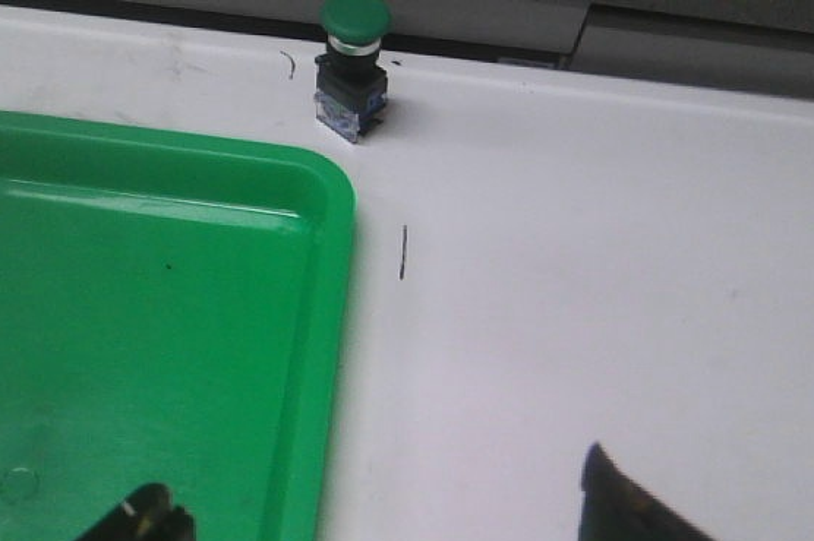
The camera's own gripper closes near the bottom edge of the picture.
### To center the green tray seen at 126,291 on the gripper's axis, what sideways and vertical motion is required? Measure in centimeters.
12.9 cm left; 3.9 cm down

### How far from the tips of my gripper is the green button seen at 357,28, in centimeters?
~33.3 cm

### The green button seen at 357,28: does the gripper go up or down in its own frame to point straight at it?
up

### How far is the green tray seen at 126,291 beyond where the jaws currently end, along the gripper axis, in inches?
~10.1 in

